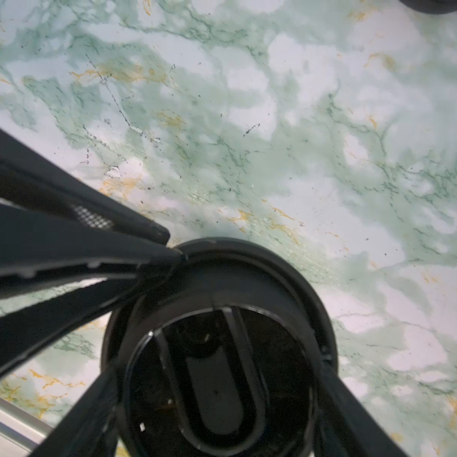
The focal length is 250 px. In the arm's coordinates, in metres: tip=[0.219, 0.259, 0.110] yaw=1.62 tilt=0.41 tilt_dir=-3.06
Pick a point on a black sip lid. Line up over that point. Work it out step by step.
Black sip lid: pixel (221, 285)
Where the gripper would land: (209, 366)
Gap right in the picture ≈ 0.005 m
Gap up in the picture ≈ 0.032 m
Picture right, in the arm's axes = (cos(yaw), sin(yaw)) = (cos(1.62), sin(1.62)) = (-0.049, 0.999)
Picture up, in the arm's axes = (-sin(yaw), cos(yaw)) = (-0.999, -0.049)
Move = gap right × picture right + gap up × picture up = 0.005 × (-0.049, 0.999) + 0.032 × (-0.999, -0.049) = (-0.032, 0.003) m
Goal = tip + move = (0.219, 0.259) + (-0.032, 0.003) = (0.187, 0.262) m
Length of the move = √((-0.032)² + 0.003²) = 0.032 m
Lined up before the move (within 0.02 m)? 0.032 ≥ 0.02, so no
